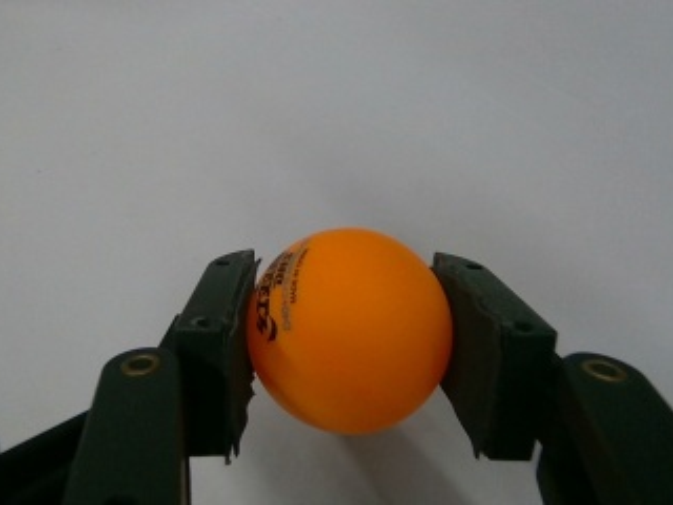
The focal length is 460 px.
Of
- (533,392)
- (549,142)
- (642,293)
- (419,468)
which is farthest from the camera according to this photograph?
(549,142)

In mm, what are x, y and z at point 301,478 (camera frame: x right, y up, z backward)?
(-9, -60, -120)

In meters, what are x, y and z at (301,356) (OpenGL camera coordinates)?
(-0.005, -0.014, -0.063)

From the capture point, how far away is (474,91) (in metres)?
0.188

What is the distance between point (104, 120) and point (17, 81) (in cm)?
5.4

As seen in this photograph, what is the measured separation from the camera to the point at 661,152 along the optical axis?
0.173 meters

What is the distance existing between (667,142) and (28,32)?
28.1 centimetres

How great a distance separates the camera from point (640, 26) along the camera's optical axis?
0.669ft

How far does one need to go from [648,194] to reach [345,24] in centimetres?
13.9

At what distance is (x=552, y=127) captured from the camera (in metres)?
0.179

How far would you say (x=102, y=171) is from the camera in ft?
0.556

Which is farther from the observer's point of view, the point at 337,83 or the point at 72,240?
the point at 337,83

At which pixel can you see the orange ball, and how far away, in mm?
(348, 327), 62 mm

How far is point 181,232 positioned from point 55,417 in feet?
0.225

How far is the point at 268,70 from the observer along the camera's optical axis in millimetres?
195

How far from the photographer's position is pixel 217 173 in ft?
0.552

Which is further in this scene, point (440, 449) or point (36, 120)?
point (36, 120)

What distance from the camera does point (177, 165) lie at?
0.559 ft
